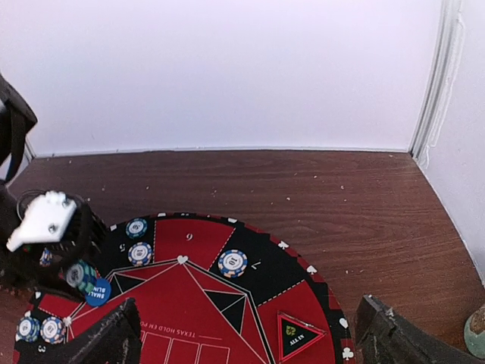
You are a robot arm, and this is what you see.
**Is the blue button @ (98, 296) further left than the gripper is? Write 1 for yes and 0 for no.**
1

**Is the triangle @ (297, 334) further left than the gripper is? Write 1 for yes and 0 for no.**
0

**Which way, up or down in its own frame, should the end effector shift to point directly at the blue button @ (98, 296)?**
down

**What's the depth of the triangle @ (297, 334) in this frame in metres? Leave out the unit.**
0.268

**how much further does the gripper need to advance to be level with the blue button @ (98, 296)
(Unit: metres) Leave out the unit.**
0.151

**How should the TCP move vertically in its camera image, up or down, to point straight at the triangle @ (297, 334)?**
down

